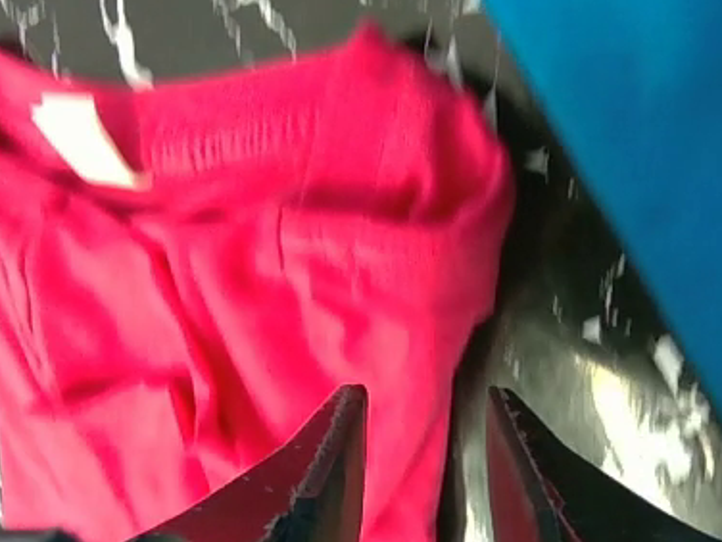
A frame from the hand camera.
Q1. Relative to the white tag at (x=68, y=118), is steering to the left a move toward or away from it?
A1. Toward.

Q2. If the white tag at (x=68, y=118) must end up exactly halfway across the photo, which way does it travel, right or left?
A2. Right.

